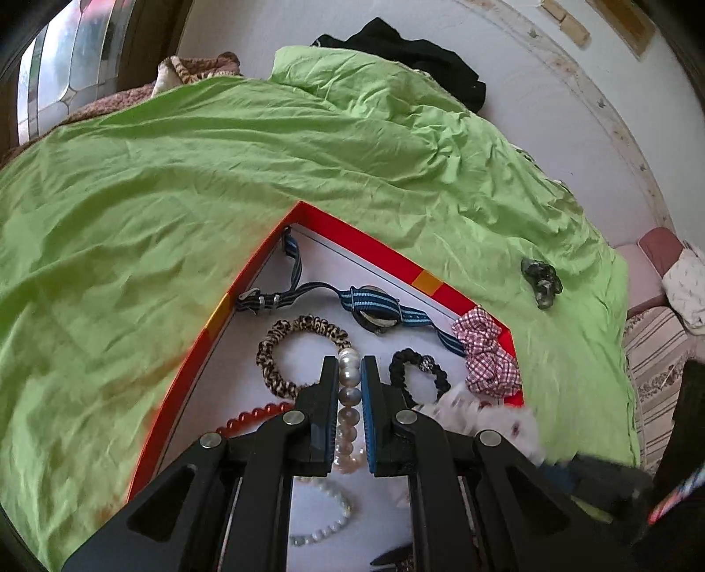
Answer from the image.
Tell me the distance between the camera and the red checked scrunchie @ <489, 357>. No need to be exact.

Around 217 mm.

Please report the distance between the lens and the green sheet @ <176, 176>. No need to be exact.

Around 187 mm.

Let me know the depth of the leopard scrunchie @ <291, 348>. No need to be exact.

Around 168 mm.

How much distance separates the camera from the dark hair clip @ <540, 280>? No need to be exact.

Around 409 mm.

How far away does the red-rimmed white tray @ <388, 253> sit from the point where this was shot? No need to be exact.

Around 241 mm.

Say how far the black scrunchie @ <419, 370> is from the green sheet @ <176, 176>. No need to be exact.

Around 267 mm.

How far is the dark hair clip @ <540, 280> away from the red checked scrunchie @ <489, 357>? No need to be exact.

Around 306 mm.

